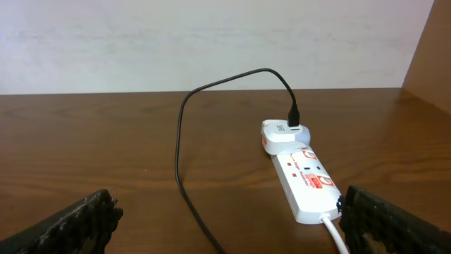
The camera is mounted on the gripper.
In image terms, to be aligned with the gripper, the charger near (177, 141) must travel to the right.
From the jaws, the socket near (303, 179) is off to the right as seen in the photo.
